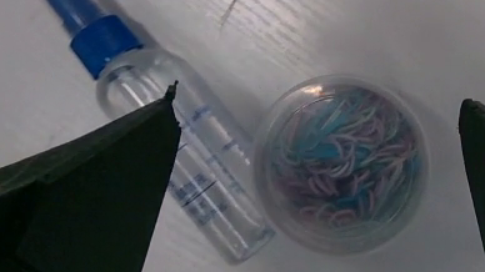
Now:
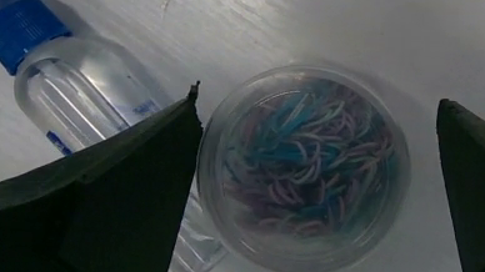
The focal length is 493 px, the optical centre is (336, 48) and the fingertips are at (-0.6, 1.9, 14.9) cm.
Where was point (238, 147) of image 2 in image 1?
[283, 147]
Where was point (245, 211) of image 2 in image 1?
[288, 201]
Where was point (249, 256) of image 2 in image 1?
[293, 237]
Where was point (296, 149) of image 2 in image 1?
[334, 147]
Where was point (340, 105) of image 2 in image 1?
[372, 111]
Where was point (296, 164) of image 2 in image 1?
[333, 161]
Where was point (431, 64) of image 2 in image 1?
[452, 83]
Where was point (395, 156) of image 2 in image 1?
[418, 158]
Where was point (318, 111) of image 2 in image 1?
[353, 116]
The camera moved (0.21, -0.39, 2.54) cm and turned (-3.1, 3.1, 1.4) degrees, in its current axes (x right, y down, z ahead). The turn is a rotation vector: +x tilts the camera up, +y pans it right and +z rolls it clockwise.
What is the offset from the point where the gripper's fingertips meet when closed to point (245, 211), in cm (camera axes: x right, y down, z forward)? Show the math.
Same point in image 1: (288, 201)
Lens distortion: small
Corrected for the turn = (288, 201) rotated by (3.1, -3.1, -1.4) degrees = (265, 175)
Disparity in y = 175 - 211 = -36 px
Pixels from centre = 175 - 48 = 127 px
Depth = (focal length * move down - pixels from centre * move ahead) / disparity = (493 * (-0.39) - 127 * 2.54) / (-36) = (-192.27 - 322.58) / (-36) = -514.85 / (-36) = 14.3 cm
Right of the camera = (x - centre x) * depth / focal length = (245 - 336) * 14.3 / 493 = -2.6 cm
Down from the camera = (y - centre y) * depth / focal length = (211 - 48) * 14.3 / 493 = 4.7 cm
Offset = (right, down, depth) - fingertips = (-2.6, 4.7, 14.3) - (-0.6, 1.9, 14.9) = (-2.0, 2.8, -0.6) cm
Between the fingers? maybe
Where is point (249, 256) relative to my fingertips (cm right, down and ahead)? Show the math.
Same point in image 1: (293, 237)
Lens distortion: small
Corrected for the turn = (293, 237) rotated by (3.1, -3.1, -1.4) degrees = (271, 209)
Disparity in y = 209 - 256 = -47 px
Pixels from centre = 209 - 48 = 161 px
Depth = (focal length * move down - pixels from centre * move ahead) / disparity = (493 * (-0.39) - 161 * 2.54) / (-47) = (-192.27 - 408.94) / (-47) = -601.21 / (-47) = 12.8 cm
Right of the camera = (x - centre x) * depth / focal length = (249 - 336) * 12.8 / 493 = -2.3 cm
Down from the camera = (y - centre y) * depth / focal length = (256 - 48) * 12.8 / 493 = 5.4 cm
Offset = (right, down, depth) - fingertips = (-2.3, 5.4, 12.8) - (-0.6, 1.9, 14.9) = (-1.7, 3.5, -2.1) cm
Between the fingers? maybe
